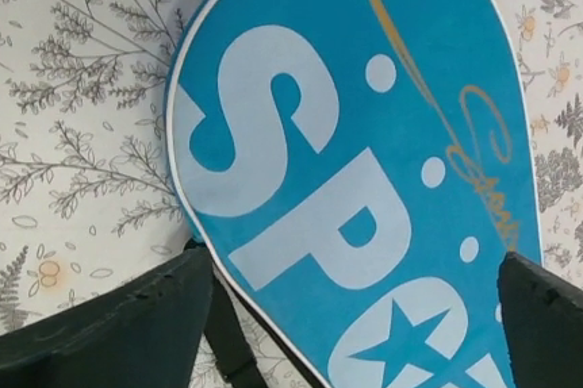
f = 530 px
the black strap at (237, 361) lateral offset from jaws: 7.3 cm left.
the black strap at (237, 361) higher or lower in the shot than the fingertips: Lower.
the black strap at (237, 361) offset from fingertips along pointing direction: 5.0 cm.
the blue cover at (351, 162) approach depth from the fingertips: 13.0 cm.
